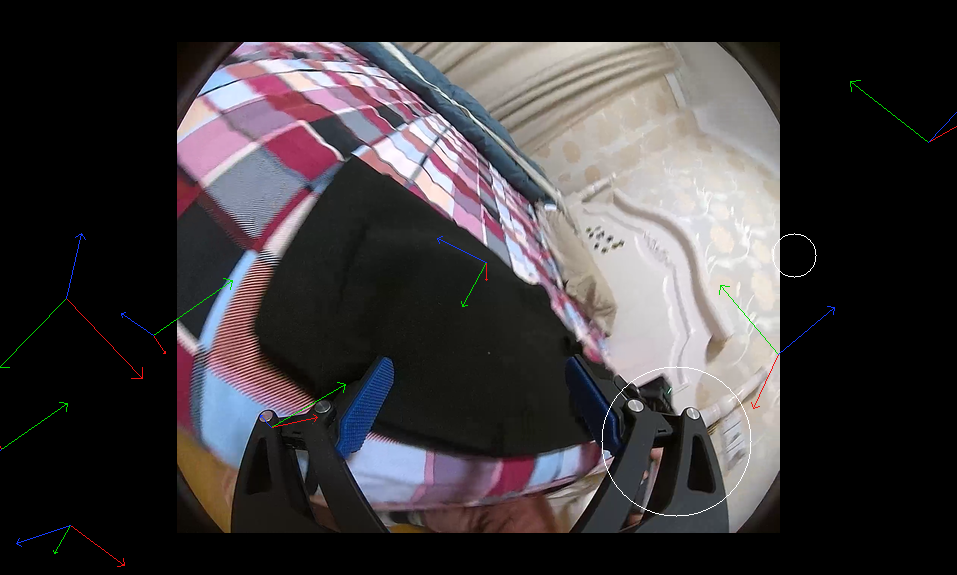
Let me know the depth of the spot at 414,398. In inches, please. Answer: It's roughly 4.6in from the lens.
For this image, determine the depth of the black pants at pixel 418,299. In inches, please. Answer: That's 5.5in.
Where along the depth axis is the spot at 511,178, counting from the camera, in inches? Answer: Roughly 33.2in from the viewpoint.
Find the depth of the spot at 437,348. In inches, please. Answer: About 5.6in from the camera.
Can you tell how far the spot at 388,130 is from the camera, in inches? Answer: Roughly 9.6in from the viewpoint.
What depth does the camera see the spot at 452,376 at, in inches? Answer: I'd estimate 5.6in.
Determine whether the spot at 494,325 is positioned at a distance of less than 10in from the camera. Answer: Yes
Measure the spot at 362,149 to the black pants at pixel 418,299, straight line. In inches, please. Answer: Estimated: 6.9in.
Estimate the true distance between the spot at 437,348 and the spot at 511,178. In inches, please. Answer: Around 34.5in.
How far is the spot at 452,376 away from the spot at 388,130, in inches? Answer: That's roughly 12.6in.
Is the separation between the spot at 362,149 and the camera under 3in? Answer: No
